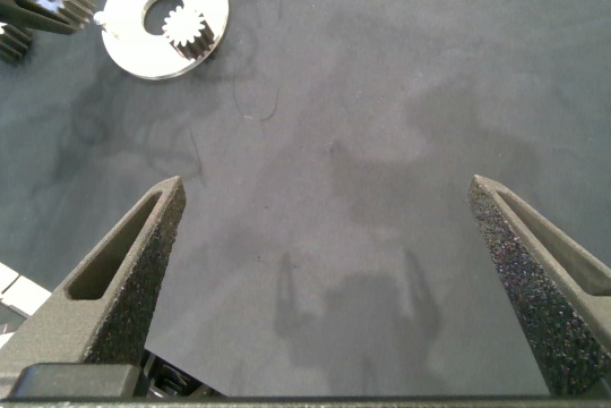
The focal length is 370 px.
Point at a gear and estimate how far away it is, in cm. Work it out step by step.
Position in the image: (188, 32)
Edge pixels: (171, 43), (205, 21)
Size in the image = √((205 - 171)² + (43 - 21)²) = 40 px
Physical size ≈ 3.6 cm
Depth = focal length · physical size / size in the image = 370 · 3.6 / 40 = 33.3 cm
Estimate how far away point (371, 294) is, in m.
0.299
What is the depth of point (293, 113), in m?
0.336
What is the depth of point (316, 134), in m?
0.329
